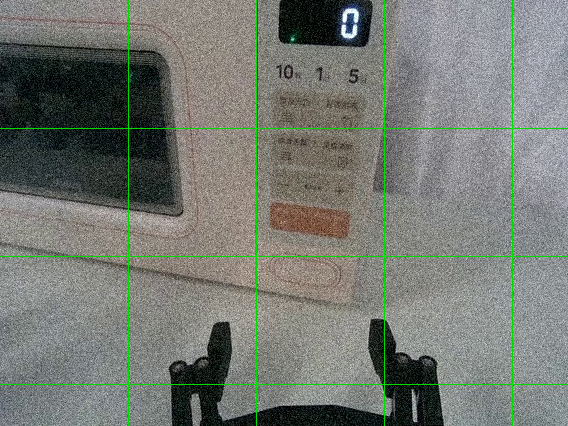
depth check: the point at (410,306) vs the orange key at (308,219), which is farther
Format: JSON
{"value": "point at (410,306)"}
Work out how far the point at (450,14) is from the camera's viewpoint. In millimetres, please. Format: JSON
{"value_mm": 483}
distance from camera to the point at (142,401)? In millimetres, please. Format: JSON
{"value_mm": 222}
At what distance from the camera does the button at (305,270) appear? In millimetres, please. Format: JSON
{"value_mm": 280}
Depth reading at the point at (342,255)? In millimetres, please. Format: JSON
{"value_mm": 266}
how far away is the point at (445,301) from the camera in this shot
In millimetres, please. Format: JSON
{"value_mm": 318}
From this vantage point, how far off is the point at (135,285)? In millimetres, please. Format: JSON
{"value_mm": 318}
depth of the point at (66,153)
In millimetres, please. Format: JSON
{"value_mm": 288}
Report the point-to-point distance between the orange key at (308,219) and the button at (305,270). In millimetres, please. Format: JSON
{"value_mm": 46}
